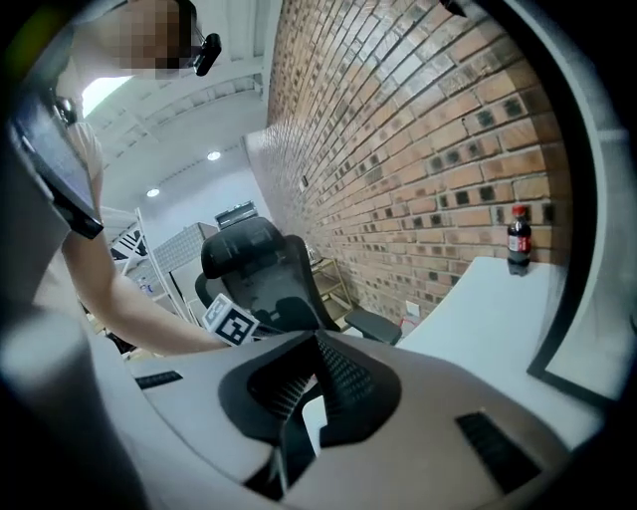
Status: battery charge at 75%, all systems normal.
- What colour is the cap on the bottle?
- Red
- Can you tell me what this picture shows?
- A fisheye view from a gripper shows a room with a patterned brick wall, a black office chair, a white table with a dark bottle on it, and a person at the left whose face is blurred.
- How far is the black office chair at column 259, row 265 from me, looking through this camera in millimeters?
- around 609mm
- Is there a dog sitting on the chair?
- No, there is no dog on the chair.
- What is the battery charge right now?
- 75%
